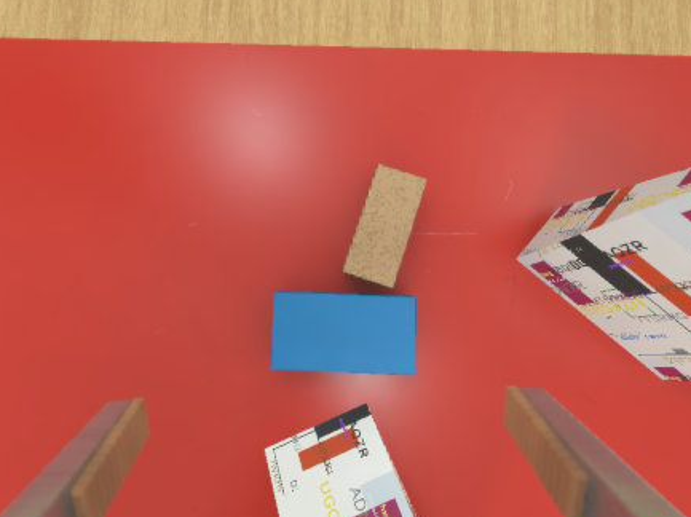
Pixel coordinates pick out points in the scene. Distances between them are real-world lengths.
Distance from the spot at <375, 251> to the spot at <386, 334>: 4.7 cm
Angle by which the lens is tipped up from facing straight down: 3 deg
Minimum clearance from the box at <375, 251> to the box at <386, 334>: 0.4 cm
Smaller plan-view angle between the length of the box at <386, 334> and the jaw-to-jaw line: 4 deg
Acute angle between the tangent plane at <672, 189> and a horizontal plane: 89 deg
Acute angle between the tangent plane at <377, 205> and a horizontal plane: 1 deg
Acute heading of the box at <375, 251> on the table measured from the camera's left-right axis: 72 deg
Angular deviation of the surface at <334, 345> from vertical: 90 deg
